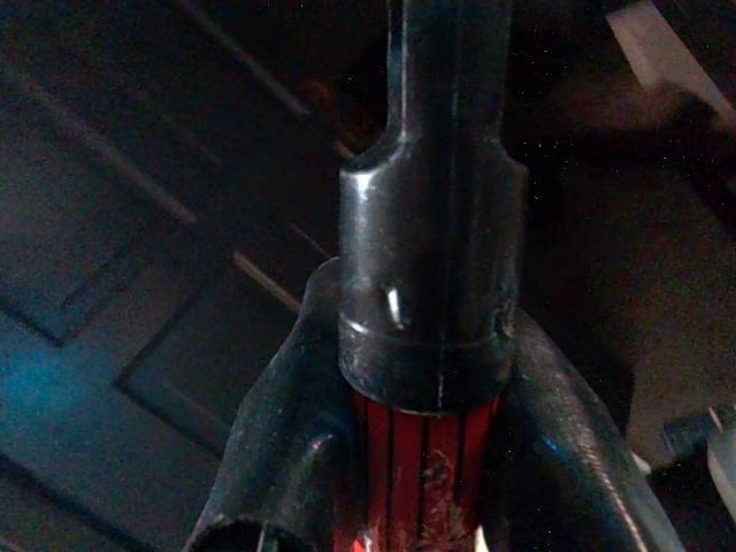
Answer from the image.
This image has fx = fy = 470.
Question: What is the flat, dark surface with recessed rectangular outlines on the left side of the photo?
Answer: Seems to be a panelled door

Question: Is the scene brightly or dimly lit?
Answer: Dimly lit

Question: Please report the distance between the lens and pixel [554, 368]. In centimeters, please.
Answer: approx. 6.5 centimeters

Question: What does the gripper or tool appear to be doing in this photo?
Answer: It's unclear, but it seems to be held or moved near a dark panelled surface, with nothing clearly gripped.

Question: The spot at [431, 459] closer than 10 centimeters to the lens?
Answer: yes

